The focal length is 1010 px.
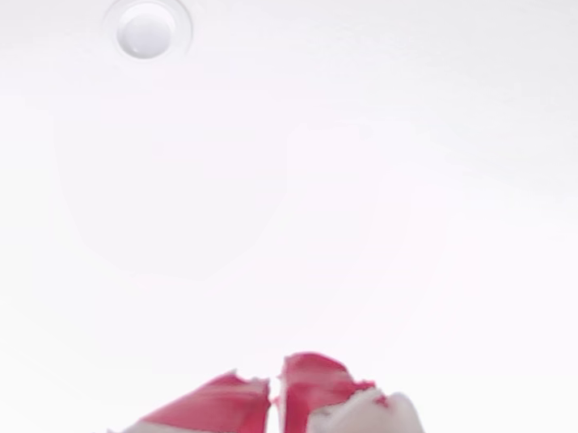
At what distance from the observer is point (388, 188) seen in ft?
1.786

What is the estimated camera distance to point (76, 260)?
1.775 ft

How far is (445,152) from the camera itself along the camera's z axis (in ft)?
1.796

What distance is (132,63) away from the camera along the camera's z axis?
1.833 feet

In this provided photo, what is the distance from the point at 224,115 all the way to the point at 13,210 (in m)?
0.130

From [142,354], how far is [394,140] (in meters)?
0.181

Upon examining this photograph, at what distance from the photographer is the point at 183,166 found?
0.548 m

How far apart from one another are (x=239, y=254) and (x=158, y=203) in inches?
2.07

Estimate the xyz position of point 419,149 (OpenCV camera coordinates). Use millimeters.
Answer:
(73, -36, 548)

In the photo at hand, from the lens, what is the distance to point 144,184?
1.794 feet

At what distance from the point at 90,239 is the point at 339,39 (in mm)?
179

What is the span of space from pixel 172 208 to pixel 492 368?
0.646 ft

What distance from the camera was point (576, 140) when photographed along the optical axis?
548 mm

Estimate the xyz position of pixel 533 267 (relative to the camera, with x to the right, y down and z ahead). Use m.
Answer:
(0.136, 0.029, 0.537)

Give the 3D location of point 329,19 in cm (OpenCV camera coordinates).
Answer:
(2.4, -11.2, 56.1)

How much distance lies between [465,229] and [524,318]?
0.197 ft

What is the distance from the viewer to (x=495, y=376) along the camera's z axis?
0.528m

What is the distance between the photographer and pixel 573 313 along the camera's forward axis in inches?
20.97
